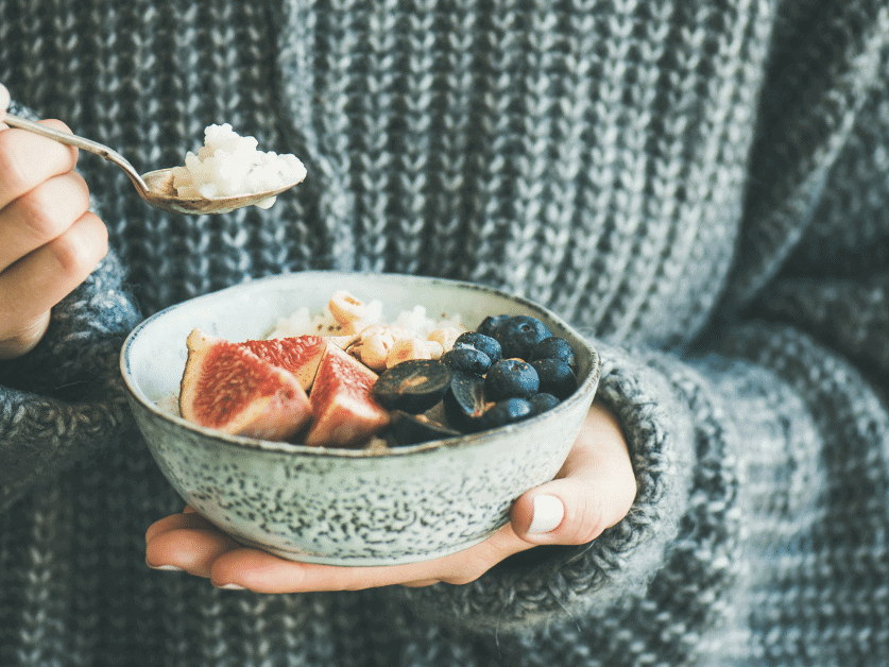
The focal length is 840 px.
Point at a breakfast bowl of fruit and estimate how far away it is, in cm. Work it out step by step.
Location: (357, 410)
Opposite edges: (132, 406), (586, 410)
Apparent size = √((586 - 132)² + (410 - 406)²) = 454 px
Physical size ≈ 14.9 cm
Depth = focal length × physical size / apparent size = 840 × 14.9 / 454 = 27.6 cm
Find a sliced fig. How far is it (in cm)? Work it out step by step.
Location: (240, 392)
Opposite edges: (185, 365), (306, 423)
Apparent size = √((306 - 185)² + (423 - 365)²) = 134 px
Physical size ≈ 4.4 cm
Depth = focal length × physical size / apparent size = 840 × 4.4 / 134 = 27.6 cm
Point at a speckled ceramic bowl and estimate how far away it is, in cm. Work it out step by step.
Location: (347, 478)
Opposite edges: (133, 406), (558, 463)
Apparent size = √((558 - 133)² + (463 - 406)²) = 429 px
Physical size ≈ 13.3 cm
Depth = focal length × physical size / apparent size = 840 × 13.3 / 429 = 26.0 cm
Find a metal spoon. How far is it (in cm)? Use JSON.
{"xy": [143, 185], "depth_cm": 30.8}
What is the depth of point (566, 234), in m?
0.440
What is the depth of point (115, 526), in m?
0.427
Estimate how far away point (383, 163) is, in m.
0.428
